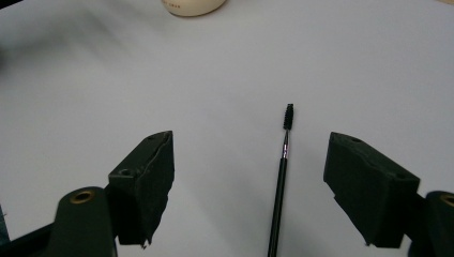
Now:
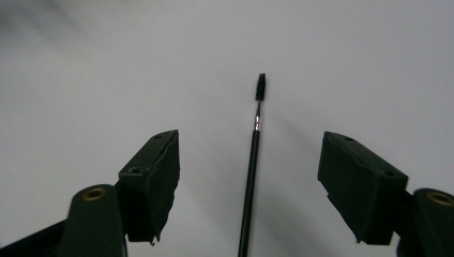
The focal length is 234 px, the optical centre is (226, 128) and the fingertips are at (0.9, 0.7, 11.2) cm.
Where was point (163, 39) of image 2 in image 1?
[196, 65]
